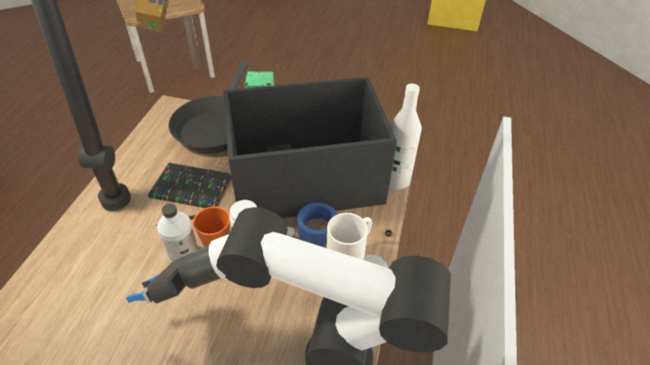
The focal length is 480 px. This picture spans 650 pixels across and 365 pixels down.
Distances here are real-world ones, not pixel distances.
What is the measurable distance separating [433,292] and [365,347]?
0.584 ft

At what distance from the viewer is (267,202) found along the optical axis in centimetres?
116.6

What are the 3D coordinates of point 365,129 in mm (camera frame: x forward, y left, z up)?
(1339, -112, 148)

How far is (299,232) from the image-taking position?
1.163 m

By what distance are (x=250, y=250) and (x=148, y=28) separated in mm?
876

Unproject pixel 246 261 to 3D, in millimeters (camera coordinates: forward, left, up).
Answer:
(825, 135, -135)

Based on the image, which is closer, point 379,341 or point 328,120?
point 379,341

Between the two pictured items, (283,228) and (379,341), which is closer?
(379,341)

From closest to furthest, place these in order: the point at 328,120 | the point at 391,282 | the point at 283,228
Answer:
the point at 391,282, the point at 283,228, the point at 328,120

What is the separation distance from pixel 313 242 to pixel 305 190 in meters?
0.126

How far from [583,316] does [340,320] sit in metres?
1.524

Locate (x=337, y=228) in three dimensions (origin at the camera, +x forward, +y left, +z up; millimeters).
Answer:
(1121, -29, -107)

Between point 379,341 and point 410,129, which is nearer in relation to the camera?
point 379,341

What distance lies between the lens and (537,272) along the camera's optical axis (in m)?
2.074

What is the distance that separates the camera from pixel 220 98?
149.7 centimetres

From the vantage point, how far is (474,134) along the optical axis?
2.707 metres

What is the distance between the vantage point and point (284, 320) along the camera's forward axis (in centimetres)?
102.5

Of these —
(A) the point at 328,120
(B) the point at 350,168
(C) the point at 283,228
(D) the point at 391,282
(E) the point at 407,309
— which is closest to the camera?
(E) the point at 407,309

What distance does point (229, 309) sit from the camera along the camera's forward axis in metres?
1.040

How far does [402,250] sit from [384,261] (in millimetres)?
1199

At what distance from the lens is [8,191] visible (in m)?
2.344

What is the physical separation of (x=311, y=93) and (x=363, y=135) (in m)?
0.205

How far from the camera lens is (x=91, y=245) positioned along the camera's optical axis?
1.150m
